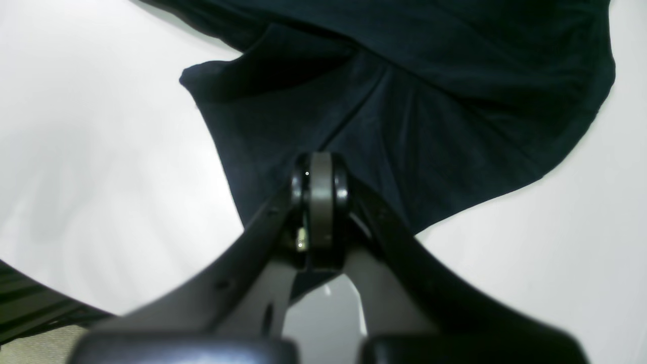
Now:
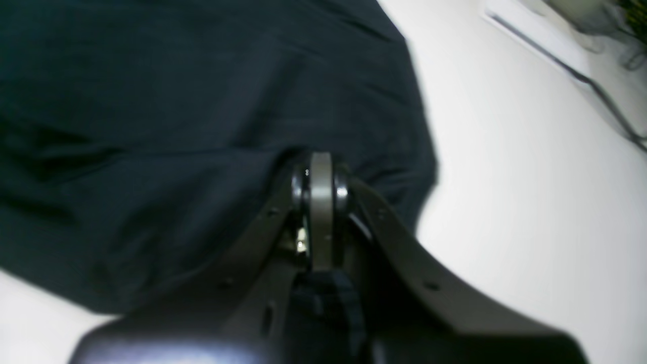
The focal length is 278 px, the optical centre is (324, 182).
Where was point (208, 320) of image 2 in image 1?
on the gripper
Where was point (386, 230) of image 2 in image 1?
on the gripper
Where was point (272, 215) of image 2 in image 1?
on the gripper
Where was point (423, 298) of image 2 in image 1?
on the gripper
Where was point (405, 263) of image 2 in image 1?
on the gripper
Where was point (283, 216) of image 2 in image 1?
on the gripper
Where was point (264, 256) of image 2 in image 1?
on the gripper
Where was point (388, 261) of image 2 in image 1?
on the gripper
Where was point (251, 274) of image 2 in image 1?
on the gripper
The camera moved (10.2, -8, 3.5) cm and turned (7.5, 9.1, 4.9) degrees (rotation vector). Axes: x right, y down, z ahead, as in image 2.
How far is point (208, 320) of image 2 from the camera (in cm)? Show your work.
Match in image 1: it moves with the camera, so can't triangulate
Estimated depth ≈ 4.7 cm
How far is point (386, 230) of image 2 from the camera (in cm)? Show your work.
Match in image 1: it moves with the camera, so can't triangulate
Estimated depth ≈ 7.6 cm
